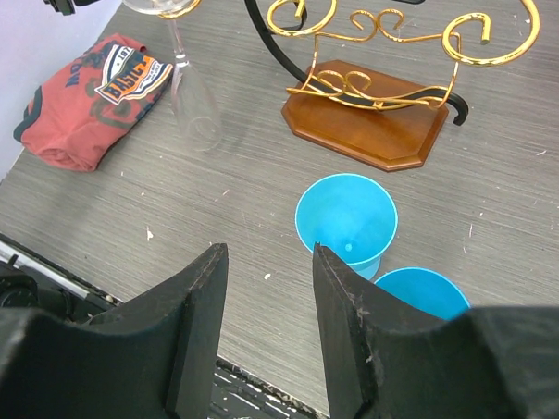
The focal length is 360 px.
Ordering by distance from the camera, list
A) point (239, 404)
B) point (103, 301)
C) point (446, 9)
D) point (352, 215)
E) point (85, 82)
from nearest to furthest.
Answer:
point (352, 215) < point (239, 404) < point (103, 301) < point (446, 9) < point (85, 82)

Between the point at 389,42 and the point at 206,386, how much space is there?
57.7cm

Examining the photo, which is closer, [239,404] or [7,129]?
[239,404]

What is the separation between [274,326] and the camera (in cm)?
45.0

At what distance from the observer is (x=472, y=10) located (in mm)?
543

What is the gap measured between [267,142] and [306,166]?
7.2cm

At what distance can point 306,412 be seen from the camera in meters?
0.412

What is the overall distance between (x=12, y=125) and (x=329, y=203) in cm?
64.1

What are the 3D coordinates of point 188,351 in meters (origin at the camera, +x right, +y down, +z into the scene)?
(-0.021, 0.032, 0.081)

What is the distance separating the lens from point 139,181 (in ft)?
1.847

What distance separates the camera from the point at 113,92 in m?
0.604

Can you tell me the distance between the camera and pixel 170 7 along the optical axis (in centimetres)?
29.5

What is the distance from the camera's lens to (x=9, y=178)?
2.042ft

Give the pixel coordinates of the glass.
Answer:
(185, 80)

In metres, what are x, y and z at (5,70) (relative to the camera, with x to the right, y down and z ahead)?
(-0.480, -0.243, 0.623)

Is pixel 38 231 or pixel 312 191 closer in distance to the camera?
pixel 312 191

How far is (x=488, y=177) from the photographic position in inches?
18.02

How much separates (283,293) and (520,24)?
506mm
